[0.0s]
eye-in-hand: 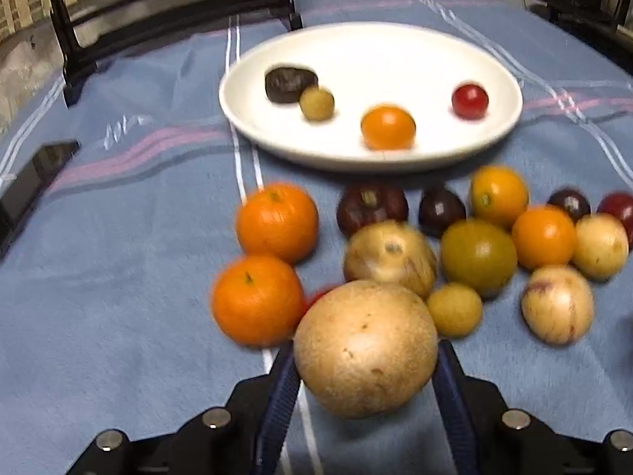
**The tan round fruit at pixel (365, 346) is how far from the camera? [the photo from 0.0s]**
Around 10.0 centimeters

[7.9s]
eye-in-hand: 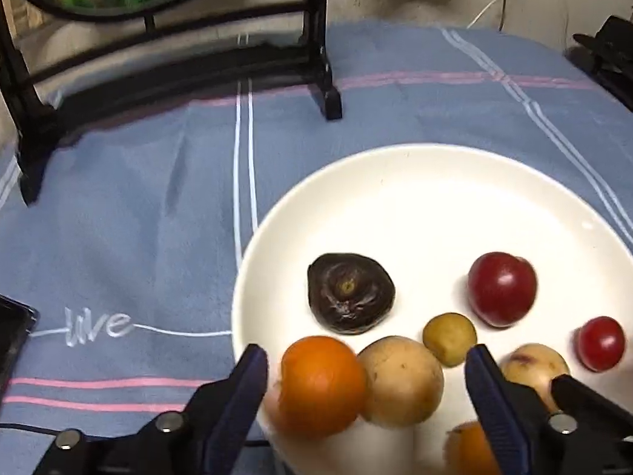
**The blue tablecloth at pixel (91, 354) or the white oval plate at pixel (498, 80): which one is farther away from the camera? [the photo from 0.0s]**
The white oval plate

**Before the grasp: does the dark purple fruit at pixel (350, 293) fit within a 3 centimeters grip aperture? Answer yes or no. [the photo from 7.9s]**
No

